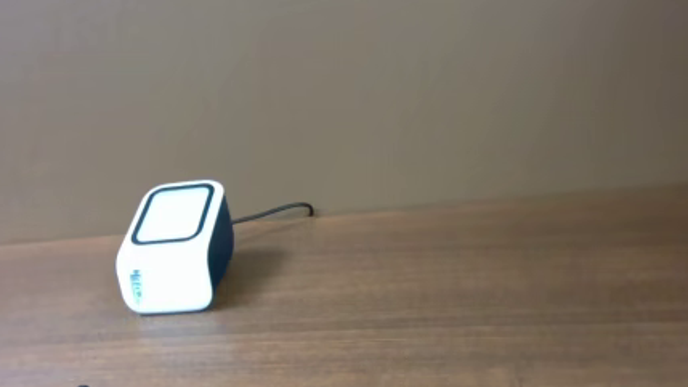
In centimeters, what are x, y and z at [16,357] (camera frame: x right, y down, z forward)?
(-29.1, 14.6, 45.5)

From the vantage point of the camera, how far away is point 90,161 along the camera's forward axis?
65.7 cm

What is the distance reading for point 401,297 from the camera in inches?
18.12

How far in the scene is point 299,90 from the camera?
1.966ft

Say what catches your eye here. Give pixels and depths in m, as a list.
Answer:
- scanner (174, 248): 0.476 m

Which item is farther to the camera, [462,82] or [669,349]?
[462,82]

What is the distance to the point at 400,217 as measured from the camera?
0.617 m

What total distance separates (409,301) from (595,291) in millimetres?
156

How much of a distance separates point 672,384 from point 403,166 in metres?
0.365

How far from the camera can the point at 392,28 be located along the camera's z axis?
0.564 meters

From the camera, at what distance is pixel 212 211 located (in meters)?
0.511

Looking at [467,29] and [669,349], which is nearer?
[669,349]

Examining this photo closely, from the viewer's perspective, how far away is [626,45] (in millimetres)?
549

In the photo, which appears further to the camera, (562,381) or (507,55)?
(507,55)

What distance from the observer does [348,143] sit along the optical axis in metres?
0.617

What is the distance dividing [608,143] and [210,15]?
465 mm

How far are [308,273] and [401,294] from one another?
0.346 ft

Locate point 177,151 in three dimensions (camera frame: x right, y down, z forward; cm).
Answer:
(-20.3, -5.0, 64.1)
